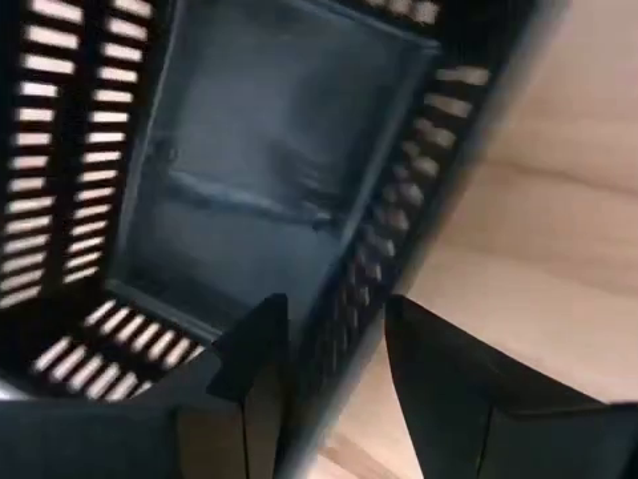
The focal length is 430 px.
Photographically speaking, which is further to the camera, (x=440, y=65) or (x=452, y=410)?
(x=440, y=65)

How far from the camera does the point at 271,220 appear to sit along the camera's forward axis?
0.155m

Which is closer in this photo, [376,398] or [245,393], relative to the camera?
[245,393]

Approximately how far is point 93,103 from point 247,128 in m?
0.052

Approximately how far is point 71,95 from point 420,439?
0.456ft

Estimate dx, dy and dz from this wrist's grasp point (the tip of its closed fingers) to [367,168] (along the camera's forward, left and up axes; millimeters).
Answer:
(29, -10, 43)

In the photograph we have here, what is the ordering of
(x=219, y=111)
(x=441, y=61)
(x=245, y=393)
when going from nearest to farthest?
(x=245, y=393), (x=441, y=61), (x=219, y=111)

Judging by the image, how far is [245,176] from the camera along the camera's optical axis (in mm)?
155

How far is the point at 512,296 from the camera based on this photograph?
0.126 meters

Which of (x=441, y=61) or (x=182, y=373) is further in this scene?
(x=441, y=61)

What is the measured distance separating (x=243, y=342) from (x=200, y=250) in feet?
0.318

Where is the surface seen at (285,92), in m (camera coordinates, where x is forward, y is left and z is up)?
(0.143, 0.011, 0.049)

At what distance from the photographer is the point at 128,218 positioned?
0.559 ft

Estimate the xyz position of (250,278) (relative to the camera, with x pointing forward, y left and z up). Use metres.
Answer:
(0.164, 0.026, -0.015)

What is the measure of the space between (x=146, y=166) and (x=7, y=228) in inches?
2.08

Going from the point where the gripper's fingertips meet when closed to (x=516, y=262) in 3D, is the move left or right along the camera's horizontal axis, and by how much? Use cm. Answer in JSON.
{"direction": "right", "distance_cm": 5.1}

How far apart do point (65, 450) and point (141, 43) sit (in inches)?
5.81

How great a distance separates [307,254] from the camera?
6.02 inches

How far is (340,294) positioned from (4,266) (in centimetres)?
10.8

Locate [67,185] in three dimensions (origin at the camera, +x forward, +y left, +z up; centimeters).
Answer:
(14.3, 8.6, 1.8)

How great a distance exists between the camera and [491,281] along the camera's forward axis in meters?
0.129

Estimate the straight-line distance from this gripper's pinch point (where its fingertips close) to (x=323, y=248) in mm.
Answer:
44

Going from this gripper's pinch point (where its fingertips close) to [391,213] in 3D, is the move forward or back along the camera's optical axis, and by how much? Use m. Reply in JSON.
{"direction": "forward", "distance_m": 0.022}

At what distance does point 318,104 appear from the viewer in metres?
0.140

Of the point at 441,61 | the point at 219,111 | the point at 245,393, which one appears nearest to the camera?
the point at 245,393

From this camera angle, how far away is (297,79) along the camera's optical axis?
0.461 feet

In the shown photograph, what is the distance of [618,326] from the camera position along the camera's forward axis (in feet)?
0.375
